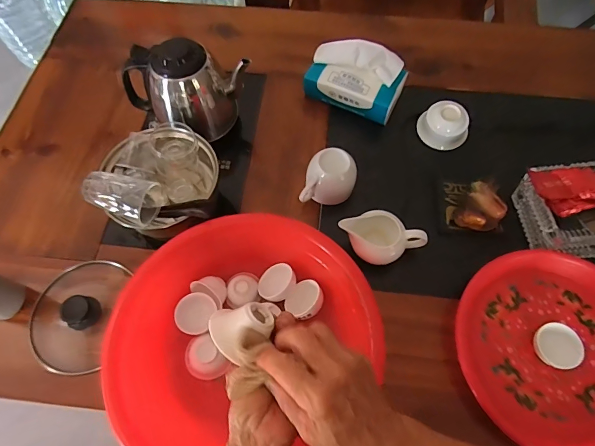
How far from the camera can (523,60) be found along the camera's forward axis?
0.794 metres

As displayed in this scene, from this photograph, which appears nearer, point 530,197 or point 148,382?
point 148,382

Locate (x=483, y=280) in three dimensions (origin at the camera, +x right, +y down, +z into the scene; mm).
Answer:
(251, 77, 517)

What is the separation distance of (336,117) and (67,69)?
20.35 inches

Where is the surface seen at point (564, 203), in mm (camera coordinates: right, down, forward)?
(370, -27, 531)

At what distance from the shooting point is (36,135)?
68.0 centimetres

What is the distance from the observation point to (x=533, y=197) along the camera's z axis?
549 mm

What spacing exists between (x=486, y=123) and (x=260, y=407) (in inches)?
25.37

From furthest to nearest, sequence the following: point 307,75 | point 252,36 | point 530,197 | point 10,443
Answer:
point 10,443 → point 252,36 → point 307,75 → point 530,197

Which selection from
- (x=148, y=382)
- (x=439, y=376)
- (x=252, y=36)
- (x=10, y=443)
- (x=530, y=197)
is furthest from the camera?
(x=10, y=443)

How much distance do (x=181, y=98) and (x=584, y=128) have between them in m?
0.666

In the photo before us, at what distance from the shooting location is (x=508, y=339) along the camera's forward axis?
0.507 m

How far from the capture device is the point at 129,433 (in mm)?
399

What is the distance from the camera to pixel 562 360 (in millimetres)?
465

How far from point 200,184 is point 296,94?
0.256 metres

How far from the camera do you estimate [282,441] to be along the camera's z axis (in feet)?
1.042

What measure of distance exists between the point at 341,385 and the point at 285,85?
570 mm

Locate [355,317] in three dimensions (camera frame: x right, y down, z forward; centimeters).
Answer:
(6.9, 11.1, 45.3)

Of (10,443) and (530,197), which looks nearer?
(530,197)

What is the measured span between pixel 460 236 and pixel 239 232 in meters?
0.330

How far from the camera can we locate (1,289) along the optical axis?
0.511m

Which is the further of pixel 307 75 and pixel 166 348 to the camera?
pixel 307 75

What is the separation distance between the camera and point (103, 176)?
49.9 centimetres
